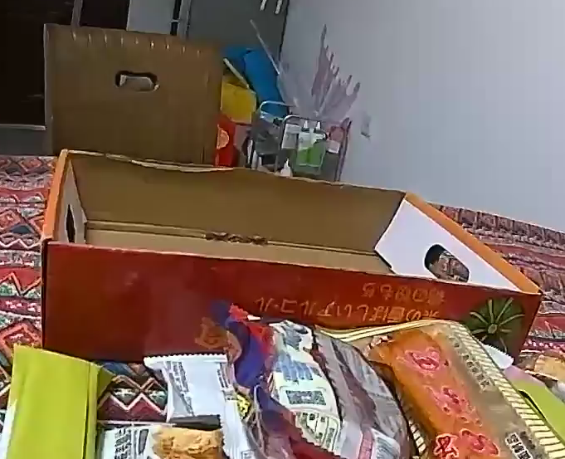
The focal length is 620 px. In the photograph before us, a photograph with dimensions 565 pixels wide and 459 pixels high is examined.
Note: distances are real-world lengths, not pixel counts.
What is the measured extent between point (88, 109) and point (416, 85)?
1046mm

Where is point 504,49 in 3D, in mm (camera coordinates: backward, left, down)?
(-1434, -558, -460)

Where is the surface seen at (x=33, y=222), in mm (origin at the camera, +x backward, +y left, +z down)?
(-521, 219, -11)

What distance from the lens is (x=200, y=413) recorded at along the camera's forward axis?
296 mm

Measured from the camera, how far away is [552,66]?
1.262 metres

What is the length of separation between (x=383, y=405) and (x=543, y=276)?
526 mm

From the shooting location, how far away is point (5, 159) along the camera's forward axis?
0.717 m

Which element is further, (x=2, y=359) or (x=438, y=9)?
(x=438, y=9)

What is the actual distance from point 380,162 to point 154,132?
94.8 cm

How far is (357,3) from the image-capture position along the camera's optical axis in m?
2.313

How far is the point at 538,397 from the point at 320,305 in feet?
0.447

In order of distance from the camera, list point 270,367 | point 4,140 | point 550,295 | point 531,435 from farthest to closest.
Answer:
point 4,140 > point 550,295 > point 531,435 > point 270,367

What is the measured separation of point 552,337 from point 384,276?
10.50 inches

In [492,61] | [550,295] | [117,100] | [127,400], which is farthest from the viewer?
[492,61]

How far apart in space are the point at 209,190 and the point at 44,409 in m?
0.332

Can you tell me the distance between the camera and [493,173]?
1.456 meters

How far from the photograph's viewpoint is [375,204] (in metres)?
0.602

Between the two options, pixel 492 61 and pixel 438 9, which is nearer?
pixel 492 61

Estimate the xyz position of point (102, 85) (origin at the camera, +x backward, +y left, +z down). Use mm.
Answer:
(-1226, 358, -308)

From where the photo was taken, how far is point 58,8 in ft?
14.570

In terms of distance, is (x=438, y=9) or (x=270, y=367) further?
(x=438, y=9)

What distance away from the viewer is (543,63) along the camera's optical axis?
1295 millimetres

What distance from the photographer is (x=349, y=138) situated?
2297 mm
